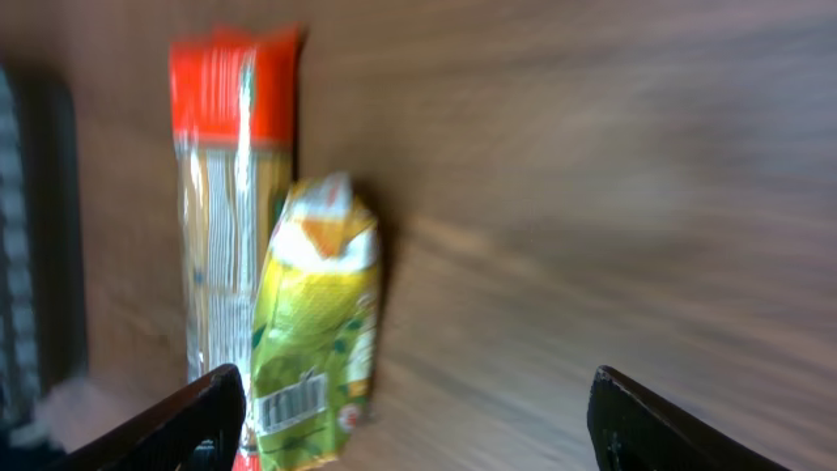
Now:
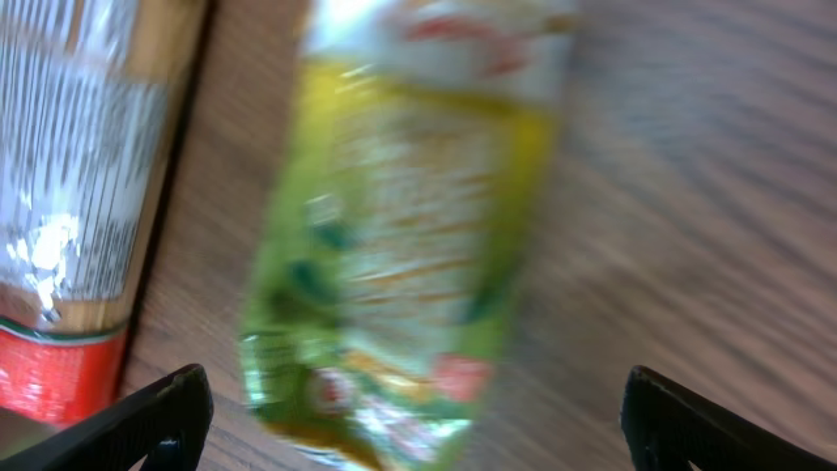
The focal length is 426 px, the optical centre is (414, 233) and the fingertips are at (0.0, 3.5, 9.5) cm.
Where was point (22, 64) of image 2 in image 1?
[217, 303]
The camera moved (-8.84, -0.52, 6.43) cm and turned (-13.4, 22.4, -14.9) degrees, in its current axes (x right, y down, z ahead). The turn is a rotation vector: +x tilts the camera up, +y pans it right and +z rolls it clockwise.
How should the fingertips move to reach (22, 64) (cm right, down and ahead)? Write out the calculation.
Same point in image 1: (217, 303)
Lens distortion: small
With the camera's turn undone = (217, 303) rotated by (13.4, -22.4, 14.9) degrees = (-49, 111)
Shift in x = -49 - 22 = -71 px
Pixels from centre = -49 - 414 = -463 px
Depth = (focal length · move right - pixels from centre · move ahead) / shift = (426 · (-8.84) - (-463) · 6.43) / (-71) = (-3765.84 - (-2977.09)) / (-71) = -788.75 / (-71) = 11.1 cm
Right of the camera = (x - centre x) · depth / focal length = (22 - 414) · 11.1 / 426 = -10.2 cm
Down from the camera = (y - centre y) · depth / focal length = (64 - 233) · 11.1 / 426 = -4.4 cm
From the fingertips = (right, down, depth) - fingertips = (-10.2, -4.4, 11.1) - (0.0, 3.5, 9.5) = (-10.2, -7.9, 1.6) cm
Between the fingers? no
